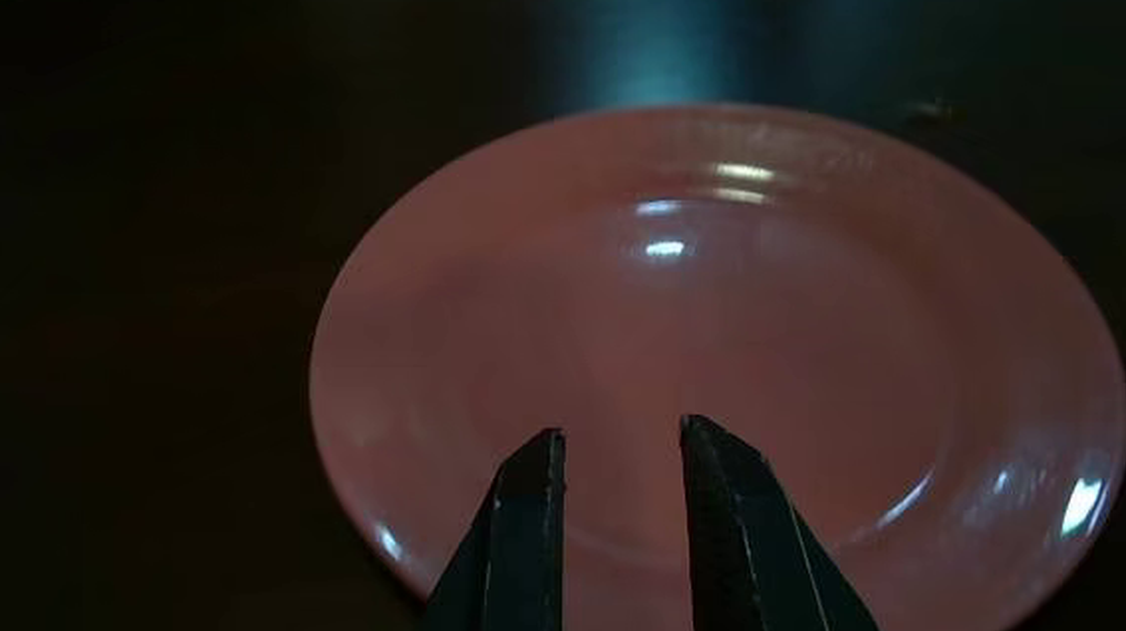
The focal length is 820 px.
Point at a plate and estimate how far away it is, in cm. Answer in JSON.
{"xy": [781, 272], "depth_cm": 24.9}
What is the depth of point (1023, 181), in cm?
28.9
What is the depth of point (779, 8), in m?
0.39
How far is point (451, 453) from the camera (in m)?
0.20
